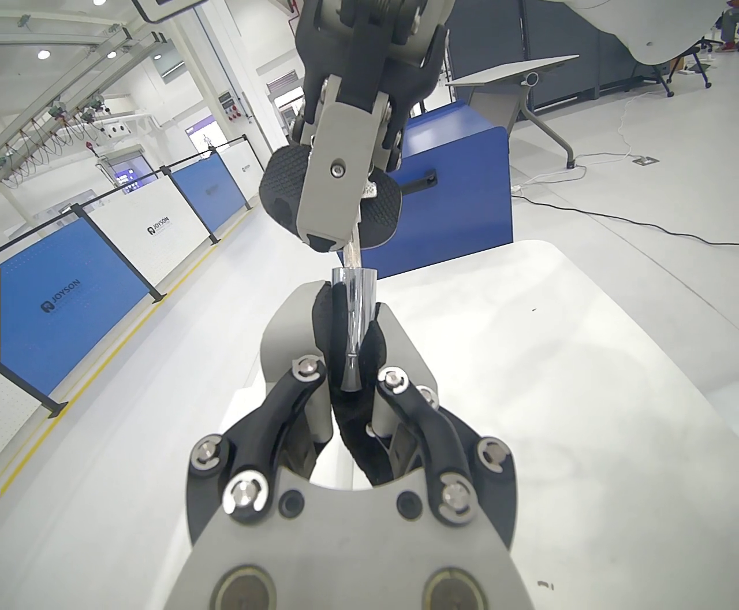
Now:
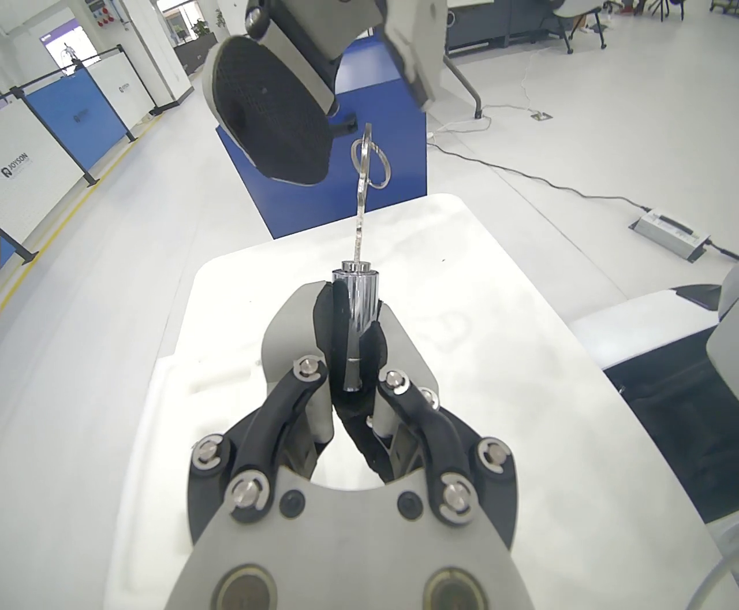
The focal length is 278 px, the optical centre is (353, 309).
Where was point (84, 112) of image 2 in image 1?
[214, 187]
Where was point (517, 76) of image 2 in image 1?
[612, 124]
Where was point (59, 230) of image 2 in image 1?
[185, 278]
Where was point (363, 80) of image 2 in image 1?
[444, 139]
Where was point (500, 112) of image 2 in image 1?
[596, 160]
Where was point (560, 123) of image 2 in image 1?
[667, 167]
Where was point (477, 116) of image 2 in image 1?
[569, 167]
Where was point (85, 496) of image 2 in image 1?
[159, 515]
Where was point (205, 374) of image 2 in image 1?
hidden
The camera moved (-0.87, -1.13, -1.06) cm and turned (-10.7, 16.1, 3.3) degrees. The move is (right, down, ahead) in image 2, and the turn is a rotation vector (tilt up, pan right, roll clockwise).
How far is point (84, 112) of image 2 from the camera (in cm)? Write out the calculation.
Match in image 1: (214, 187)
Lens distortion: too large to triangulate
Estimated depth ~ 315.4 cm
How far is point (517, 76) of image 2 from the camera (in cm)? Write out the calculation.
Match in image 1: (612, 124)
Lens distortion: too large to triangulate
Estimated depth ~ 251.7 cm
